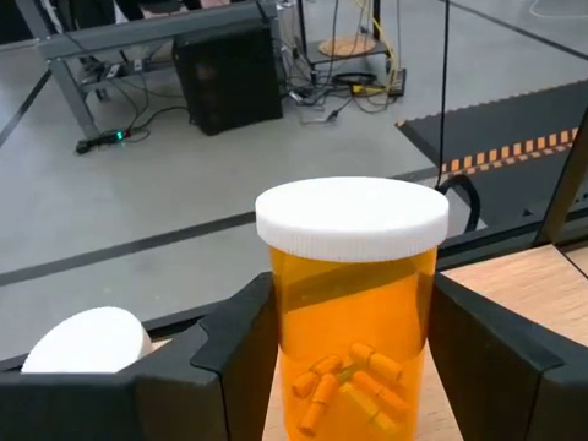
Prompt: What's the distance to the spot at (213, 55) from the camera position in feet? Round it. Number only.
Response: 6

Prompt: Is the spot at (572, 359) less than 0.12 ft away from where the picture was taken? (Y/N)
Response: N

Prompt: which of the spot at (252, 151) and the spot at (326, 31) does the camera see from farther away
Response: spot at (326, 31)

